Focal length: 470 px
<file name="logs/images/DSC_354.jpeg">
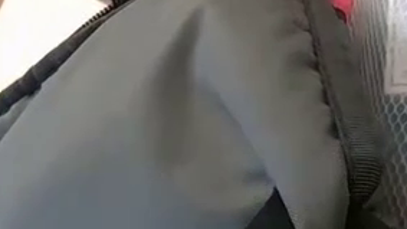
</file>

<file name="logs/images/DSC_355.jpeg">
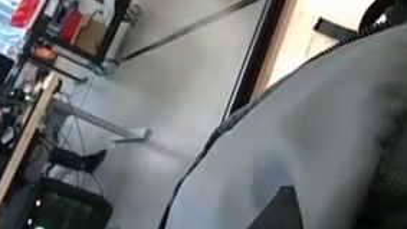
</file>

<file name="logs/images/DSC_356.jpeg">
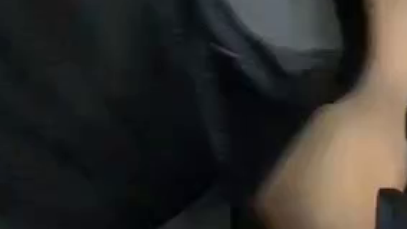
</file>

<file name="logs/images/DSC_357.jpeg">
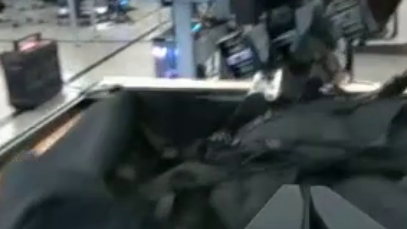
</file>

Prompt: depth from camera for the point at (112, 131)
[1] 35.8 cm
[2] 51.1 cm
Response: 1

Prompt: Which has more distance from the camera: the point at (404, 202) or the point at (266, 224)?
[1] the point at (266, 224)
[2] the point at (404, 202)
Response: 2

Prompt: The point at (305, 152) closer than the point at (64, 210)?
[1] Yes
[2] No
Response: 2

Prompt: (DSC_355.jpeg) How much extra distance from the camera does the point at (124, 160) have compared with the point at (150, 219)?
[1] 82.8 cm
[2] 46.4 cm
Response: 1

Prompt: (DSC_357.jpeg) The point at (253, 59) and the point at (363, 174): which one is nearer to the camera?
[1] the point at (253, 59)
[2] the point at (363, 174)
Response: 2

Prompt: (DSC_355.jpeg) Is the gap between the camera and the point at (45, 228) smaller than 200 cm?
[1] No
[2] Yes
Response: 1

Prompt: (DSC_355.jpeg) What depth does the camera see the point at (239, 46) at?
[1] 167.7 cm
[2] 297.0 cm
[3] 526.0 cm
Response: 2

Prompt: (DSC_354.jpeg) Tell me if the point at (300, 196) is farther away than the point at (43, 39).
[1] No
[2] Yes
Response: 1

